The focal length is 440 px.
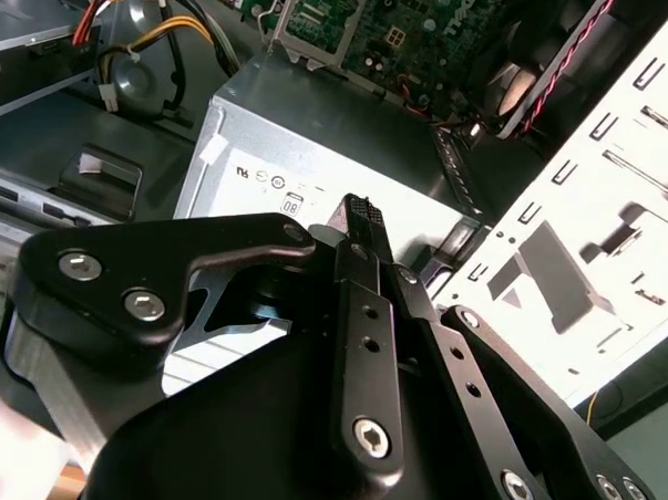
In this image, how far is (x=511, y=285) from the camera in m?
0.380

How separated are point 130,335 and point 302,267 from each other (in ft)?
0.175

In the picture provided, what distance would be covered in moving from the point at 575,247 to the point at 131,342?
0.419 m

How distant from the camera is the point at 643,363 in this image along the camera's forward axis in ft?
5.385

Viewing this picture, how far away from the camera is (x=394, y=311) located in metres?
0.113

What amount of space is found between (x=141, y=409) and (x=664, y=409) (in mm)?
2190

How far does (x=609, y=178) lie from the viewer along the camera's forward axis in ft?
1.189

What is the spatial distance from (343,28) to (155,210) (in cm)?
16.9

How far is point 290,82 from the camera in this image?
252 millimetres

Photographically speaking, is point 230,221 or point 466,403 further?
point 230,221

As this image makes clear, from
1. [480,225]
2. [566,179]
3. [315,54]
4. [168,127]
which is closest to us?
[566,179]

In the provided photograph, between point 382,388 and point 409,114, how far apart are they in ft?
0.938

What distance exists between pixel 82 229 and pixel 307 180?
0.440 feet

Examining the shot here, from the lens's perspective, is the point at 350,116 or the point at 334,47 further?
the point at 334,47

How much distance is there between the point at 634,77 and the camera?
163 mm

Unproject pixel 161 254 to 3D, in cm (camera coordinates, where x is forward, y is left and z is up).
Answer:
(8.5, 3.4, -0.1)

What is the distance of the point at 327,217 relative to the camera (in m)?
0.218

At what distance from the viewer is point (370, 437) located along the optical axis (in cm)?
6.4

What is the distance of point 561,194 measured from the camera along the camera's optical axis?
0.189 metres

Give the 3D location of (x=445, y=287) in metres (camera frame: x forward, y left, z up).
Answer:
(0.221, -0.056, -0.019)

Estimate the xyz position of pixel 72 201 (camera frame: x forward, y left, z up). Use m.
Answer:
(0.213, 0.129, 0.024)

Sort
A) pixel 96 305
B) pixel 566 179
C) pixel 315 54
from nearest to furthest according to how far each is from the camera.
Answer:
pixel 96 305
pixel 566 179
pixel 315 54

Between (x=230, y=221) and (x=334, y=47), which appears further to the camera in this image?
(x=334, y=47)
